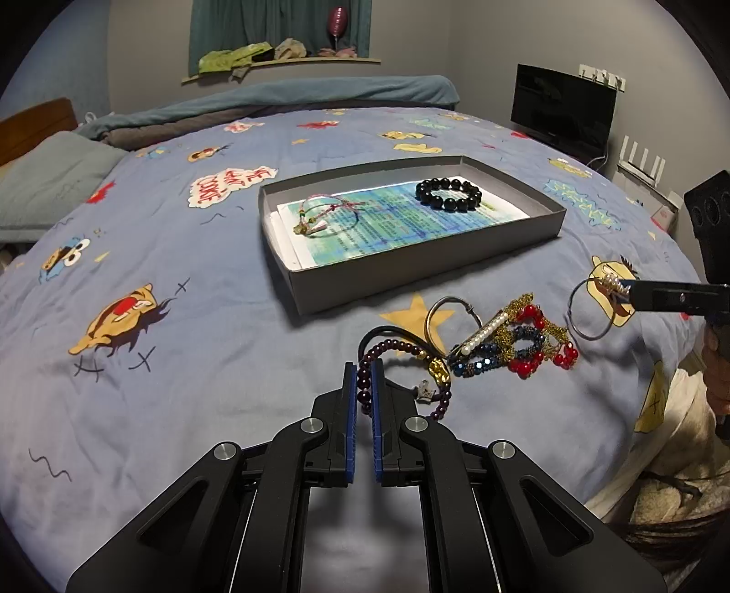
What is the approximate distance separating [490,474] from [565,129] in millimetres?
1814

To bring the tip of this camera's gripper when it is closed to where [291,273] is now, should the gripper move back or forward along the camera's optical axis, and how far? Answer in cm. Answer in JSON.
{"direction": "forward", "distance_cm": 2.9}

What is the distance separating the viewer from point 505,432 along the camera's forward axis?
141 mm

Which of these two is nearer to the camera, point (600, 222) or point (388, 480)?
point (388, 480)

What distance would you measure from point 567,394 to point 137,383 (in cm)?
29.5

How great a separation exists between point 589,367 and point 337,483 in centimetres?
21.0

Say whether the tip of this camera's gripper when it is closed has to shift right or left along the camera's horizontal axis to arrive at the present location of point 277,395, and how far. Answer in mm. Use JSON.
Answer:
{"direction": "left", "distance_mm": 49}

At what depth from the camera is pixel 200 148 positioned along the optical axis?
591mm

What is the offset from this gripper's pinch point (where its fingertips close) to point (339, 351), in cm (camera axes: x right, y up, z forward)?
(-1.6, 0.4, 4.0)

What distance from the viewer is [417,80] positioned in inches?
40.48

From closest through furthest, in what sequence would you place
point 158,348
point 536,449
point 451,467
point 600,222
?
point 451,467 < point 536,449 < point 158,348 < point 600,222

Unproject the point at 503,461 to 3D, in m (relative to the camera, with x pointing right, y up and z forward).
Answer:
(0.038, -0.043, 0.061)

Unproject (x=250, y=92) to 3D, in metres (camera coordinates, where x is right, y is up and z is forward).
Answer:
(-0.473, 0.862, 0.849)

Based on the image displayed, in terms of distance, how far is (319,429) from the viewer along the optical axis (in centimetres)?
7.7

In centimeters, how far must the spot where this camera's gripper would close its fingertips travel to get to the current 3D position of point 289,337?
6.8

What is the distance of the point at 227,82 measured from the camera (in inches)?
57.63

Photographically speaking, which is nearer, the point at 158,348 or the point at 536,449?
the point at 536,449

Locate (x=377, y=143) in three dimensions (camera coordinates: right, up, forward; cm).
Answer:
(2.6, 33.4, 52.5)

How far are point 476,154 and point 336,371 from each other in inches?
21.73

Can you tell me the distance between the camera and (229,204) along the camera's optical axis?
0.32 m

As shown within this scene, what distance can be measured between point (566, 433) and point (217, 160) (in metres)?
0.70

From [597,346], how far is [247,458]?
0.847 ft

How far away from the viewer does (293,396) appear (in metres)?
0.15

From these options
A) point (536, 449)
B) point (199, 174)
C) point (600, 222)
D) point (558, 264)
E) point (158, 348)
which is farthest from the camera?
point (199, 174)

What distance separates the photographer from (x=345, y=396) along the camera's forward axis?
0.10m

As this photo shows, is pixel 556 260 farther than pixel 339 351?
Yes

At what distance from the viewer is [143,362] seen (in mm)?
145
